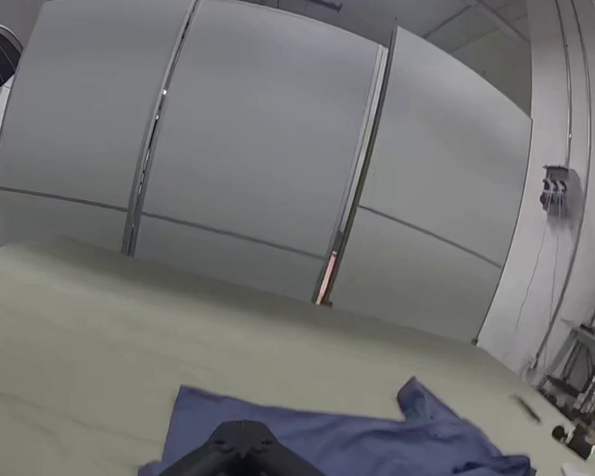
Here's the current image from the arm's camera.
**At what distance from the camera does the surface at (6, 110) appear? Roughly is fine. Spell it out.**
one hundred nine centimetres

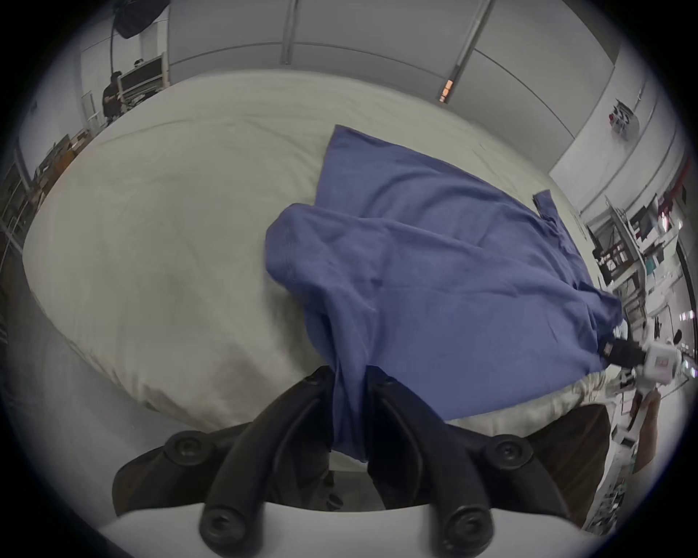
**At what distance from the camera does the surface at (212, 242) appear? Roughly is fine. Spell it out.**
thirteen centimetres

